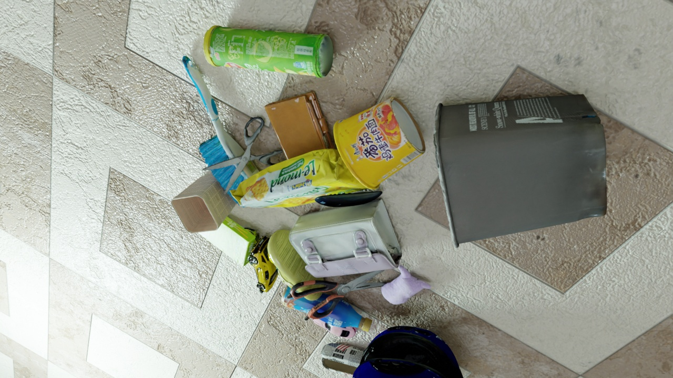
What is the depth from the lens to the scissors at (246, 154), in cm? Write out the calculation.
Edges: (205, 170), (262, 118)
Physical span across the line of sight ≈ 15.5 cm
Span in pixels = √((262 − 205)² + (170 − 118)²) = 77 px
Focal length ≈ 480 px
Depth = focal length × physical span ÷ span in pixels = 480 × 15.5 ÷ 77 = 96.6 cm
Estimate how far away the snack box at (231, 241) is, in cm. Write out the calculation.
Edges: (200, 232), (244, 265)
Physical span across the line of sight ≈ 12.8 cm
Span in pixels = √((244 − 200)² + (265 − 232)²) = 55 px
Depth = focal length × physical span ÷ span in pixels = 480 × 12.8 ÷ 55 = 111.7 cm
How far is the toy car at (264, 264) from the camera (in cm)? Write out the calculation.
Edges: (257, 242), (269, 290)
Physical span across the line of sight ≈ 11.7 cm
Span in pixels = √((269 − 257)² + (290 − 242)²) = 49 px
Depth = focal length × physical span ÷ span in pixels = 480 × 11.7 ÷ 49 = 114.6 cm
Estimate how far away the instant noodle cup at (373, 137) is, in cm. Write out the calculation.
Edges: (343, 161), (417, 124)
Physical span across the line of sight ≈ 14.1 cm
Span in pixels = √((417 − 343)² + (161 − 124)²) = 83 px
Depth = focal length × physical span ÷ span in pixels = 480 × 14.1 ÷ 83 = 81.5 cm
